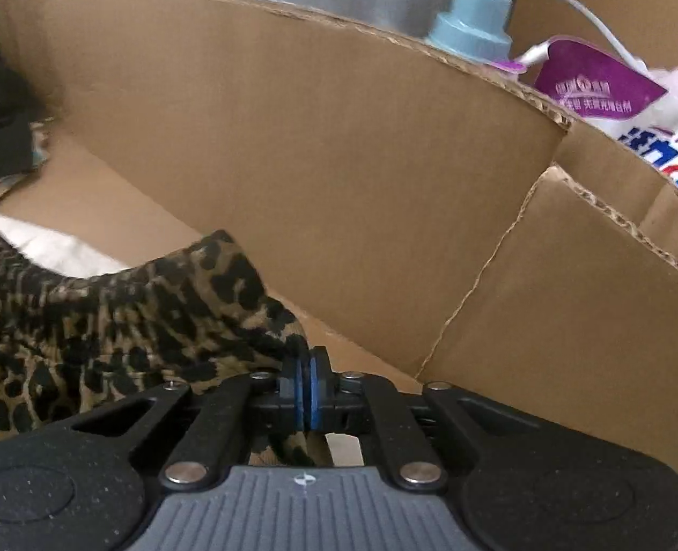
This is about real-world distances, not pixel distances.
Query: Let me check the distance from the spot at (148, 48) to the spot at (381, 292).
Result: approximately 244 mm
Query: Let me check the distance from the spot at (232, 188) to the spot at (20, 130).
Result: approximately 344 mm
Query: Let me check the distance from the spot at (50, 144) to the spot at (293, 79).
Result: approximately 407 mm
